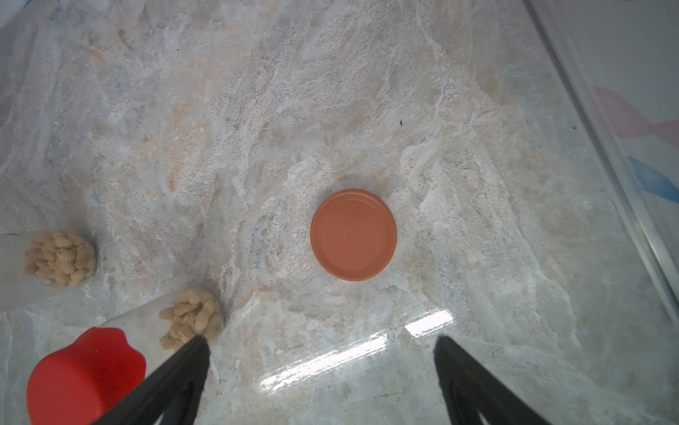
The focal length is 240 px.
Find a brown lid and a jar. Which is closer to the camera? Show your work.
Brown lid: pixel (352, 223), depth ~ 22.3 cm
Jar: pixel (83, 378), depth ~ 14.7 cm
Compare the depths: 14.7 < 22.3
Closer: jar
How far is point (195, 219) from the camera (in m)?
0.28
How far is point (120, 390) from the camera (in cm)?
15.5
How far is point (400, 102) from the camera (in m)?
0.23
